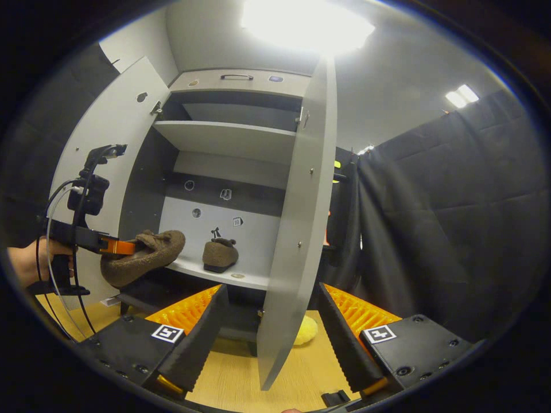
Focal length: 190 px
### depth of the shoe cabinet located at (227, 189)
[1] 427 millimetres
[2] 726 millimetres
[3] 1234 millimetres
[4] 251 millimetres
2

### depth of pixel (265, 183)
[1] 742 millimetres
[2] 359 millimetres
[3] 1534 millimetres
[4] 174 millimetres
1

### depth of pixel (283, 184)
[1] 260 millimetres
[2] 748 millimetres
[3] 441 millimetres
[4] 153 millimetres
2

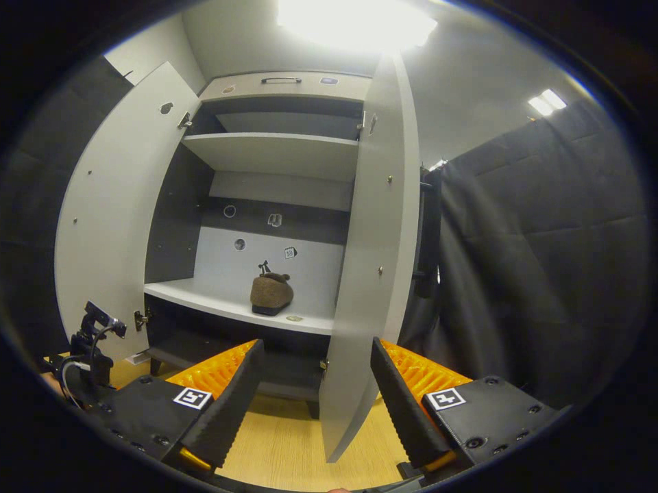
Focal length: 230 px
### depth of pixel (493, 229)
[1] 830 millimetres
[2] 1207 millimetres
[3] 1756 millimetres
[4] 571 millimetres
1

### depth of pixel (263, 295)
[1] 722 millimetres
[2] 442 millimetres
2

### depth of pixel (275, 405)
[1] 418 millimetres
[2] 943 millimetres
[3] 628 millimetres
1

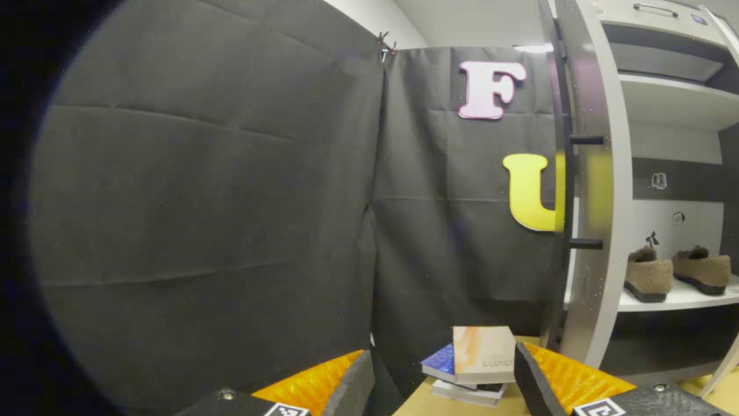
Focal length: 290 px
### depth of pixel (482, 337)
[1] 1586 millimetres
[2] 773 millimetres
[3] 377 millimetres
2

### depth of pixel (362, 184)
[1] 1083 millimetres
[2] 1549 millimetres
1

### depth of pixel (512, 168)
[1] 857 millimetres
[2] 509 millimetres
1

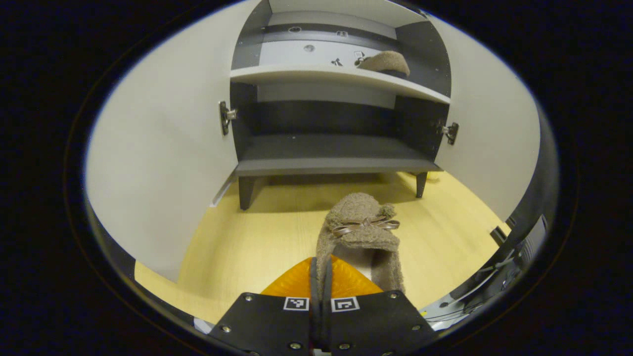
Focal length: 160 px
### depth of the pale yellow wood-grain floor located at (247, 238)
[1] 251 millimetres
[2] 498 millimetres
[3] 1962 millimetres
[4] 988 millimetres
1

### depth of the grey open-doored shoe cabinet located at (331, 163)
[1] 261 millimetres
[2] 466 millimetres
1

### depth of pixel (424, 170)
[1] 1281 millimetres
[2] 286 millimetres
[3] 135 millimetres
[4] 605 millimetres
2

